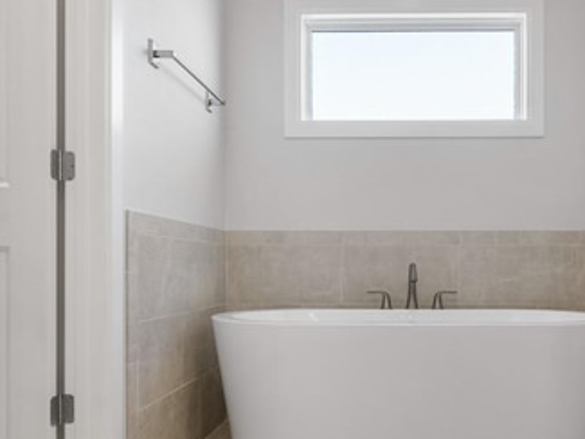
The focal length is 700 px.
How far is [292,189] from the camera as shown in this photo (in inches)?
145

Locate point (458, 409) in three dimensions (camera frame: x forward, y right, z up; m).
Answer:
(2.44, 0.60, -0.69)

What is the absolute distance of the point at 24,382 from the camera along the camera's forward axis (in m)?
2.18

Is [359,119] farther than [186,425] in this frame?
Yes

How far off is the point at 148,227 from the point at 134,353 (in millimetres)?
456

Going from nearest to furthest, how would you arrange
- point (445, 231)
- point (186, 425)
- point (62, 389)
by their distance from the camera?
1. point (62, 389)
2. point (186, 425)
3. point (445, 231)

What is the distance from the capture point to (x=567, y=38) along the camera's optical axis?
3527mm

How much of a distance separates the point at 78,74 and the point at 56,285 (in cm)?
63

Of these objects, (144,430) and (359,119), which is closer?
(144,430)

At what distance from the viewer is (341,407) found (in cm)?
251

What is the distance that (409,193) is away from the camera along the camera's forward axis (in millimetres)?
3583

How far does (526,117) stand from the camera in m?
3.55

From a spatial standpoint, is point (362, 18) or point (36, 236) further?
point (362, 18)

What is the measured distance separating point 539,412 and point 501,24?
7.14 feet

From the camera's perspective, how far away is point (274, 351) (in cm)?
254

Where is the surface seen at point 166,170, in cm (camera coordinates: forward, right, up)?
(278, -47, 18)

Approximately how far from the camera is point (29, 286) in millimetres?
2188

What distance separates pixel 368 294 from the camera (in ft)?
11.6

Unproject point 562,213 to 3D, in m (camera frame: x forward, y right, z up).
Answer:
(3.47, 1.39, 0.04)

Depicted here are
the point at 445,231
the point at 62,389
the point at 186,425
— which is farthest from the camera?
the point at 445,231

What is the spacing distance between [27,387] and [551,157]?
8.64 feet

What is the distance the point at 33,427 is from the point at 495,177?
242cm

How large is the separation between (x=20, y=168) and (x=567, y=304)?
2550 millimetres
